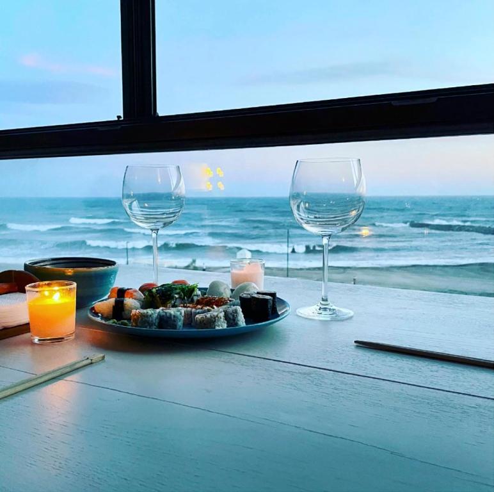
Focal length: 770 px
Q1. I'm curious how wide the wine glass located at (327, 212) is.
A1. 9.0 cm.

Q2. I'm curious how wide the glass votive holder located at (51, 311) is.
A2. 5.7 cm.

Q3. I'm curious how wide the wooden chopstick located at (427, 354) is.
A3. 0.7 cm.

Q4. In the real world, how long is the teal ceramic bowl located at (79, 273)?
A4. 12.8 cm.

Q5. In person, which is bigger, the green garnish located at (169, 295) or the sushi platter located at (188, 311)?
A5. The sushi platter.

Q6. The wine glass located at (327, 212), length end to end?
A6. 21.1 cm.

